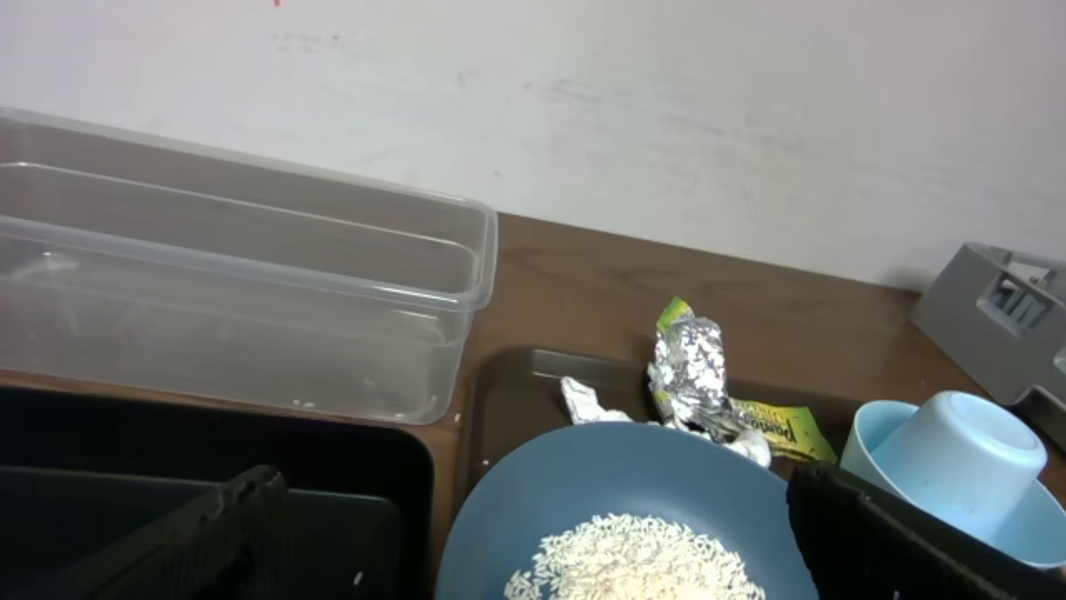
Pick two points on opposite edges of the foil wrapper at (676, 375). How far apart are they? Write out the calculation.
True span ≈ 5.1 cm
Endpoints: (651, 383), (723, 363)
Span in the image = √((723 - 651)² + (383 - 363)²) = 75 px
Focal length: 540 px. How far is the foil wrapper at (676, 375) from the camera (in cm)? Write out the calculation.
Depth = focal length · true span / span in the image = 540 · 5.1 / 75 = 36.7 cm
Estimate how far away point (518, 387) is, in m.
0.372
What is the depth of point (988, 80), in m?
0.572
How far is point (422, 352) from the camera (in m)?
0.289
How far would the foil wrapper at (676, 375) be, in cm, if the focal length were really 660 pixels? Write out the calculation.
Depth = focal length · true span / span in the image = 660 · 5.1 / 75 = 44.9 cm
